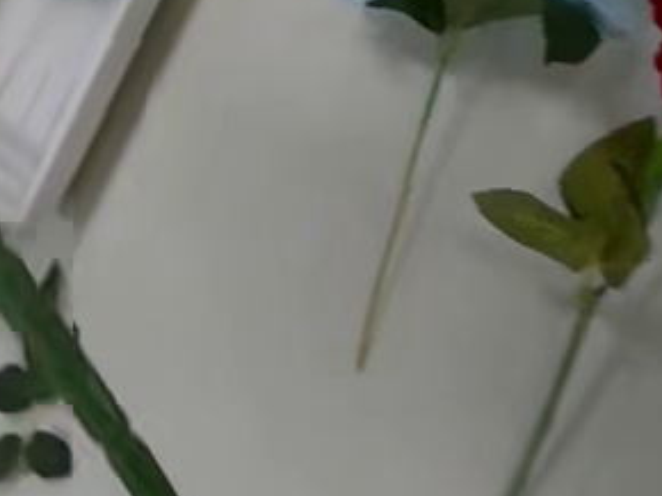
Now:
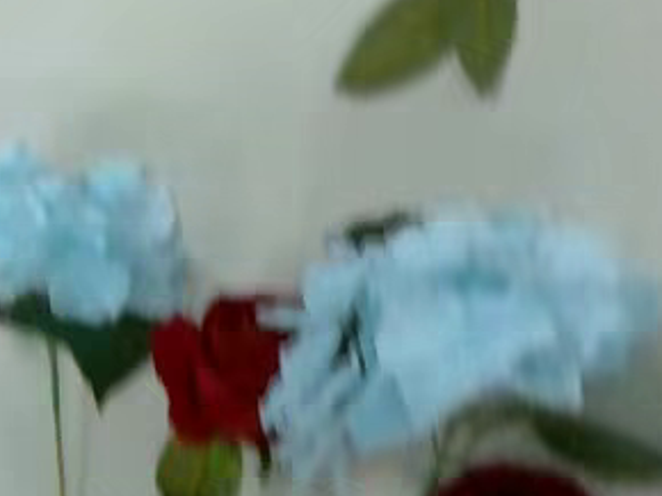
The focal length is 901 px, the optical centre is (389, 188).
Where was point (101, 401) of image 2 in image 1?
[547, 60]
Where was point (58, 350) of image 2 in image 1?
[433, 72]
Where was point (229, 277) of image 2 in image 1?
out of view
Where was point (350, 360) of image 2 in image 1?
out of view
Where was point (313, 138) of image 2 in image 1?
out of view
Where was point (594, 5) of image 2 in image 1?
out of view
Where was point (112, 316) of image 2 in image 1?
out of view
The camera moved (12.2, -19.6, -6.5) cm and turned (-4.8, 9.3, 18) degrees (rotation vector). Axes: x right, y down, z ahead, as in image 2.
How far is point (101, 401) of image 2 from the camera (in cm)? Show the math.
Match in image 1: (547, 60)
Lens distortion: small
Corrected for the turn = (547, 60) rotated by (4.8, -9.3, -18) degrees = (344, -35)
Shift in y = -35 - 401 = -436 px
Pixels from centre = -35 - 188 = -223 px
Depth = (focal length * move down - pixels from centre * move ahead) / shift = (901 * (-19.6) - (-223) * (-6.5)) / (-436) = (-17659.6 - 1449.5) / (-436) = -19109.1 / (-436) = 43.8 cm
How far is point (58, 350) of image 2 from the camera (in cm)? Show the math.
Match in image 1: (433, 72)
Lens distortion: small
Corrected for the turn = (433, 72) rotated by (4.8, -9.3, -18) degrees = (237, 9)
Shift in y = 9 - 350 = -341 px
Pixels from centre = 9 - 188 = -179 px
Depth = (focal length * move down - pixels from centre * move ahead) / shift = (901 * (-19.6) - (-179) * (-6.5)) / (-341) = (-17659.6 - 1163.5) / (-341) = -18823.1 / (-341) = 55.2 cm
